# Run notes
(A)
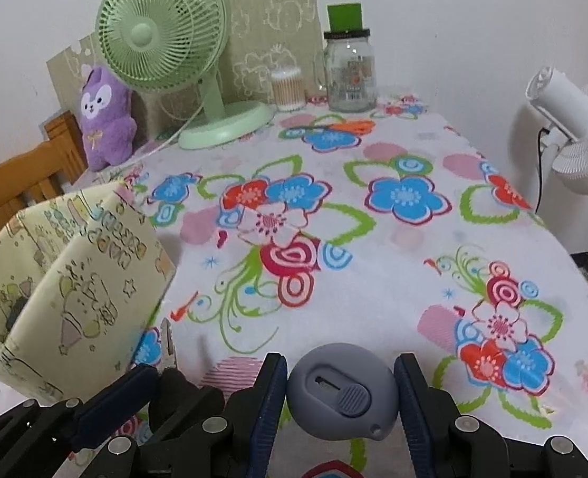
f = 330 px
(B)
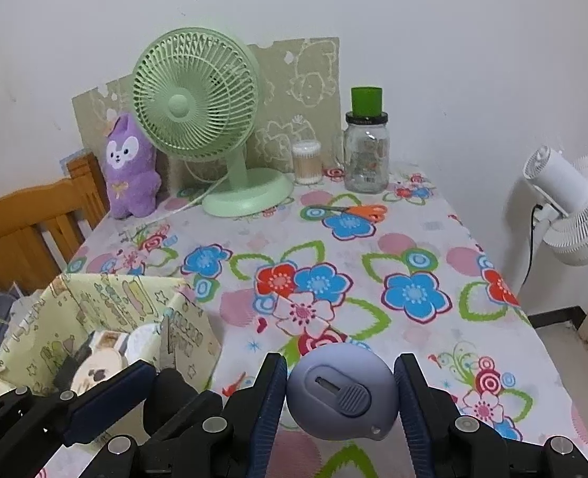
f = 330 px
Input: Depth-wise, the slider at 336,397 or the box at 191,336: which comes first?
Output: The slider.
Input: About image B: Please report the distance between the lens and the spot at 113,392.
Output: Approx. 11.3cm.
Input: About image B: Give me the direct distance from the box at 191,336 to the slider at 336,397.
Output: Approx. 19.4cm.
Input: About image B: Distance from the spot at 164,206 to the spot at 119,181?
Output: Approx. 11.4cm.
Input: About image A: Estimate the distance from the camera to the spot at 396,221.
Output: Approx. 27.1cm.
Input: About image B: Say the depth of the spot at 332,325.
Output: Approx. 32.9cm.
